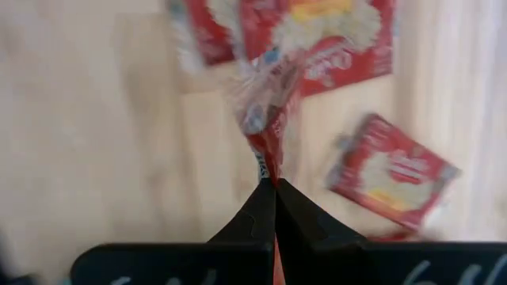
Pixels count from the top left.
> Please tell me the depth of the red popcorn bag at (388,174) as seen from the camera. Tell me briefly.
Somewhere near 33.6 centimetres.
> What's the distance from my viewpoint to the top popcorn bag at (338,28)? Tell me briefly.
The depth is 25.8 centimetres.
> What's the red popcorn bag at (388,174)'s width? Tell me briefly.
10.7 centimetres
> Give me the direct distance from the top popcorn bag at (338,28) to the red popcorn bag at (388,174). Tell me briefly.
Somewhere around 19.8 centimetres.
